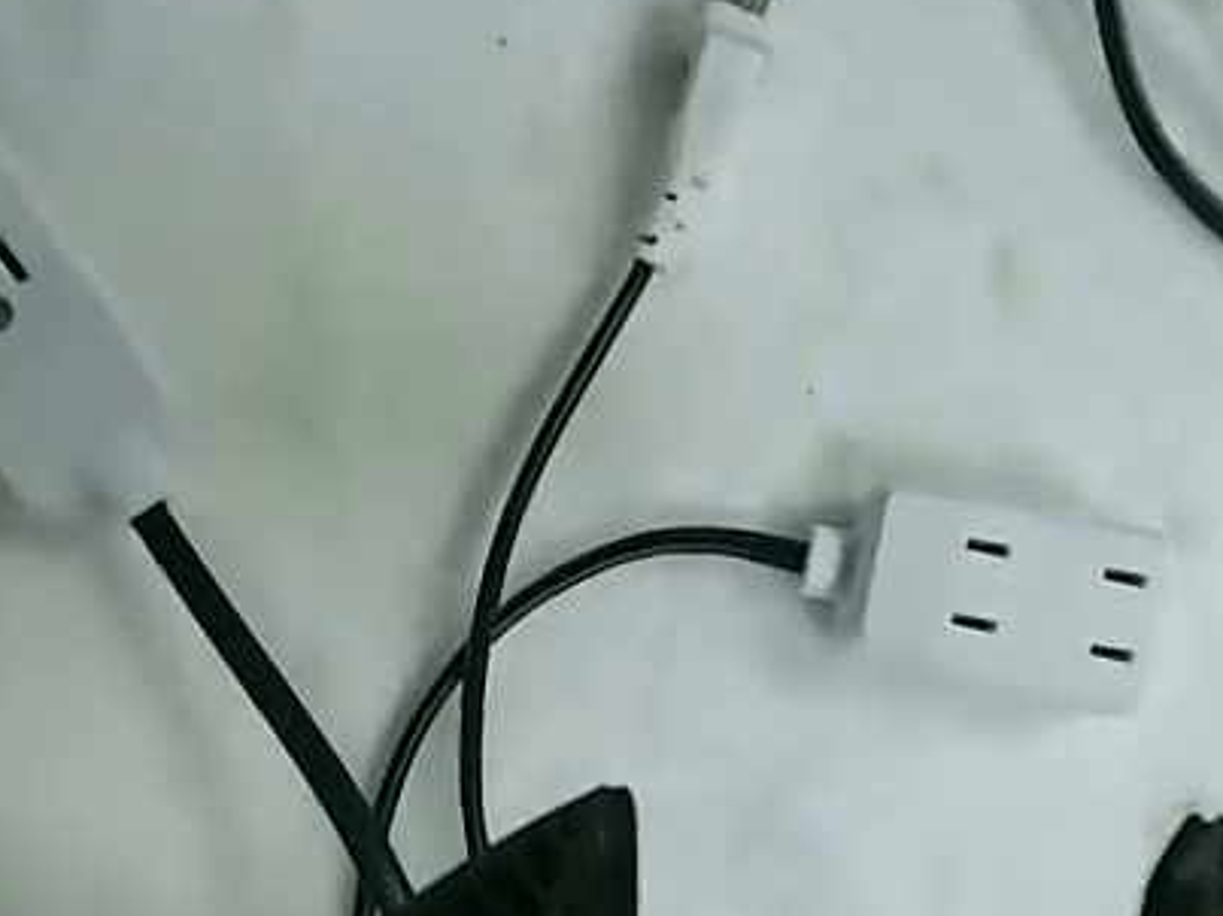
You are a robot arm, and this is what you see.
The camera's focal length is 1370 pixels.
Query: What's the span of the white double outlet socket @ (1006, 602) along its longest direction?
A) 53mm
B) 27mm
Result: A
Query: how far away is the small loose plug @ (720, 89) from the camera in this shot
A) 204mm
B) 115mm
Result: A
Query: Check whether the white double outlet socket @ (1006, 602) measures more than 63mm from side to side.
A) No
B) Yes
Result: A
Query: In three-dimensional space, how far apart are the small loose plug @ (720, 89) and the white double outlet socket @ (1006, 602)?
A) 87mm
B) 48mm
C) 290mm
D) 159mm
Result: A
